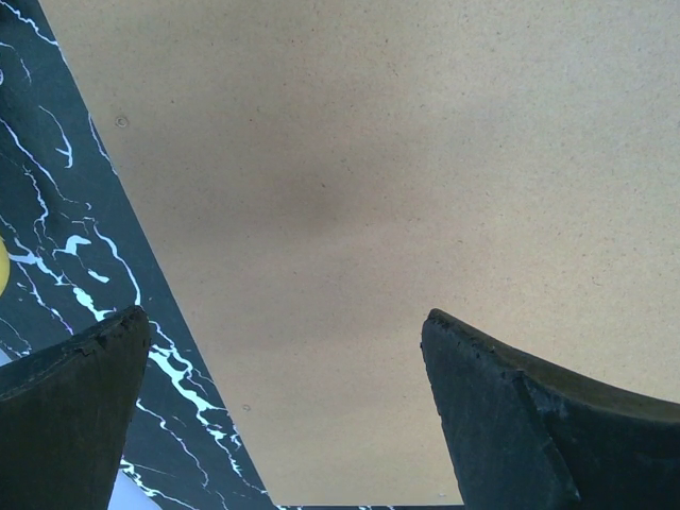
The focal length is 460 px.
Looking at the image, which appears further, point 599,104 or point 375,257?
point 375,257

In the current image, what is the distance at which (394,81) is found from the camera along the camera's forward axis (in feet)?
0.561

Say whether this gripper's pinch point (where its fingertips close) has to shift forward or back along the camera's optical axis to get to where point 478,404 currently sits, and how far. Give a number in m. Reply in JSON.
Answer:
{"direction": "back", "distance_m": 0.040}

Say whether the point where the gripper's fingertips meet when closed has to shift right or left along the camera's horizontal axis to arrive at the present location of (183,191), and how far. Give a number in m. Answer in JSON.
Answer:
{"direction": "left", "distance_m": 0.051}

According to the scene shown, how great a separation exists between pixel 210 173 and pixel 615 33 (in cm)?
15.4

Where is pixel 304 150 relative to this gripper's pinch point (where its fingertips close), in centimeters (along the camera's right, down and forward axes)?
(0.4, -6.1, 3.8)

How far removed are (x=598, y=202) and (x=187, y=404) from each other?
242 millimetres

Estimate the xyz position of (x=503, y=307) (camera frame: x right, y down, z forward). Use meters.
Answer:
(0.076, 0.025, 0.226)

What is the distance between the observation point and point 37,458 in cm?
7.7

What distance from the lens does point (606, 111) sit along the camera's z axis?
0.576ft

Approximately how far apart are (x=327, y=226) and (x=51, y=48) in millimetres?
131

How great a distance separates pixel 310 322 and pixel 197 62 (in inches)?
5.20

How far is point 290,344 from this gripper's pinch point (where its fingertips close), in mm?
101

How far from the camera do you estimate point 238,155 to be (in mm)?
187

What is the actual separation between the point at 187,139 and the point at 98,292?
0.104 metres

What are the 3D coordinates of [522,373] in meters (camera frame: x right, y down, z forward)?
(0.035, 0.023, 0.092)

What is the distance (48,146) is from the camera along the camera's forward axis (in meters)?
0.187

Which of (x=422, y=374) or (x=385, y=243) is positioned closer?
(x=385, y=243)

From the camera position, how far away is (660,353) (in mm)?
238

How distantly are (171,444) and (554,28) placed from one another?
31.0 cm

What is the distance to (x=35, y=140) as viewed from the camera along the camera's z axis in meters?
0.185

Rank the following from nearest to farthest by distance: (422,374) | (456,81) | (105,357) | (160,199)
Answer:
(105,357)
(456,81)
(160,199)
(422,374)

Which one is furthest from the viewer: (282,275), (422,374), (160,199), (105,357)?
(422,374)

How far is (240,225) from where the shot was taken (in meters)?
0.205

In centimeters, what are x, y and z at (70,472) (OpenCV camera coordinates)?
(-5.6, 4.6, 9.0)

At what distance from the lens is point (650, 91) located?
0.564 ft

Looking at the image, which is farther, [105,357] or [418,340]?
[418,340]
